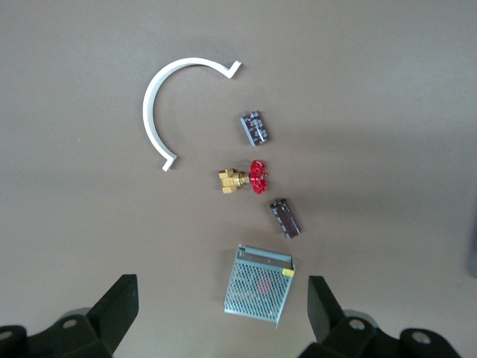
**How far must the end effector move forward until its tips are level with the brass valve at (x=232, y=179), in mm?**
~294 millimeters.

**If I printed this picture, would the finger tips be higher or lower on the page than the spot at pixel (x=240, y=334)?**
Higher.

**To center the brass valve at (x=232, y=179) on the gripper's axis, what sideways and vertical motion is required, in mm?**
3 millimeters left; 41 millimeters up.

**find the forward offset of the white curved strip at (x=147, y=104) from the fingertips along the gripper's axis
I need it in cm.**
~28 centimeters.

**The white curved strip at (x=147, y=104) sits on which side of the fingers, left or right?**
Left.

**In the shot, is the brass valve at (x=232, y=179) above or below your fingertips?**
Above.

